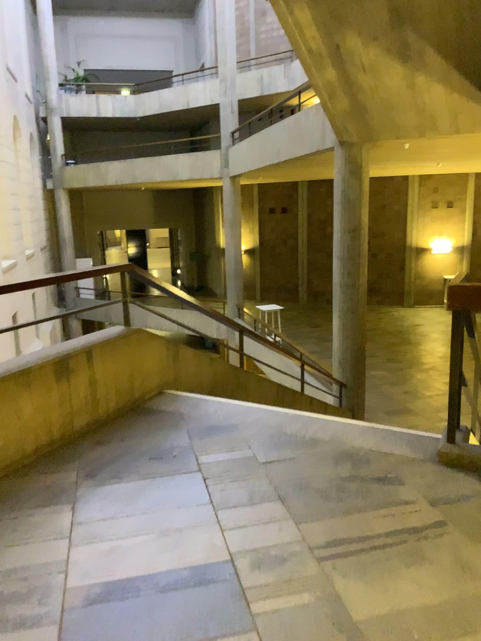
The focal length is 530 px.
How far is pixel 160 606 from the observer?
1.78m

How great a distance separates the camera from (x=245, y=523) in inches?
88.0

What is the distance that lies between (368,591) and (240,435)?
54.1 inches

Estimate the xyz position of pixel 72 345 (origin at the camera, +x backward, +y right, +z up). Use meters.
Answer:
(-3.15, -0.98, -0.19)

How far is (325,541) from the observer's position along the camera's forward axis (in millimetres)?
2094

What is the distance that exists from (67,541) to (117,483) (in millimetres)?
461

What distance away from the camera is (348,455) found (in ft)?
9.23

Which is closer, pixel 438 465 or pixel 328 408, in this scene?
pixel 438 465

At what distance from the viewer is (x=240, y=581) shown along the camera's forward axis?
189 centimetres

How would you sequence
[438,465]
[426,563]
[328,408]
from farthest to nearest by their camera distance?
1. [328,408]
2. [438,465]
3. [426,563]

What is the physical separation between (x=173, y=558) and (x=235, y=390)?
204 cm

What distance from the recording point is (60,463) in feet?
9.16

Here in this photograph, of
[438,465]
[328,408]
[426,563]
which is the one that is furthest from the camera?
[328,408]

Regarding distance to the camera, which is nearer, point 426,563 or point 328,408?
point 426,563

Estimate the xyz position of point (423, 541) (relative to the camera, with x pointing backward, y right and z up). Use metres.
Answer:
(-2.08, 0.72, -0.89)

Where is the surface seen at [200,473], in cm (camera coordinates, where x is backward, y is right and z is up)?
(-268, -20, -80)

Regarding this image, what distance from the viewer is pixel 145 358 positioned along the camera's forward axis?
3693mm

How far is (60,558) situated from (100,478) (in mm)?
610

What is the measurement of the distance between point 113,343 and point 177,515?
4.72 feet

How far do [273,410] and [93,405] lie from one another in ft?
3.74

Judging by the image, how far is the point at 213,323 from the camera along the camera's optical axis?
4723 mm

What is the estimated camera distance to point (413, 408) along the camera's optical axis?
3.33m
